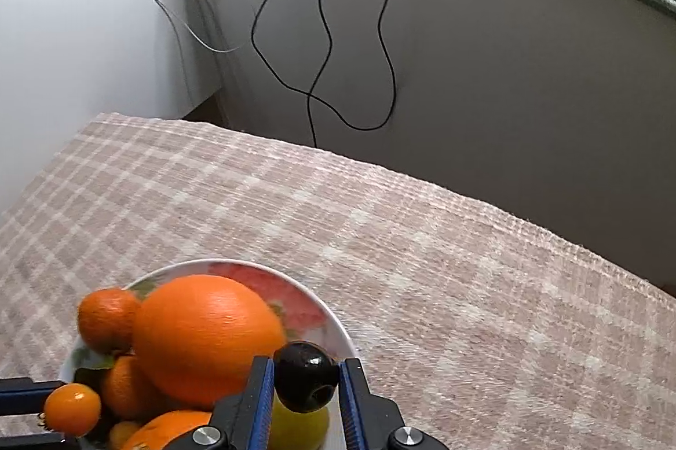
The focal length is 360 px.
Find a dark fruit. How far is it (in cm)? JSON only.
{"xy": [306, 376], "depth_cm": 11.6}
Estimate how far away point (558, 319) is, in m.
0.181
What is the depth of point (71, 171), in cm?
36.3
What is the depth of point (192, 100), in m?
0.625
